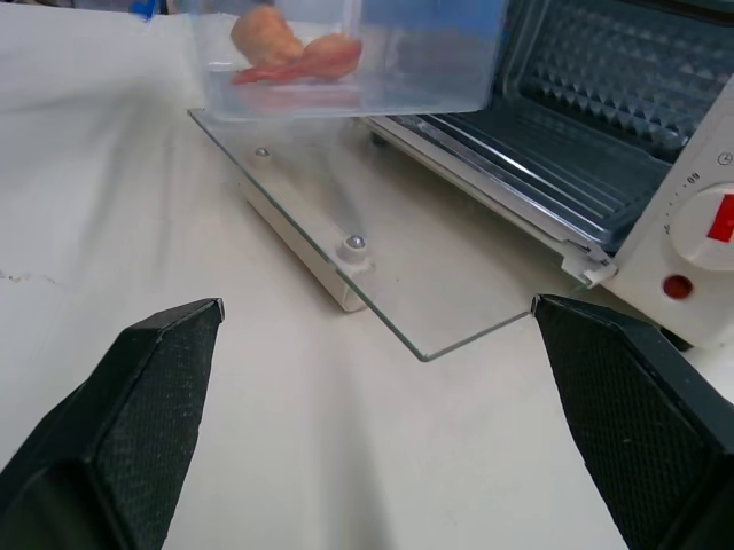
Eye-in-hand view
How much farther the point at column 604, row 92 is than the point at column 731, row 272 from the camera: 19.7 centimeters.
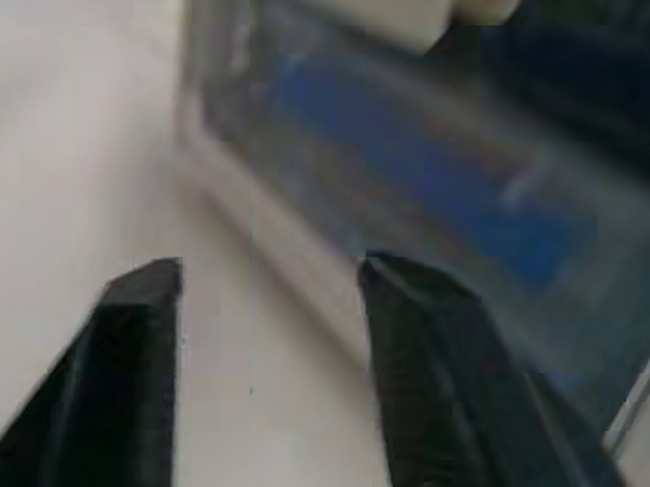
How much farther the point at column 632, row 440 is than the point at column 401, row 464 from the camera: 10.3 centimeters.
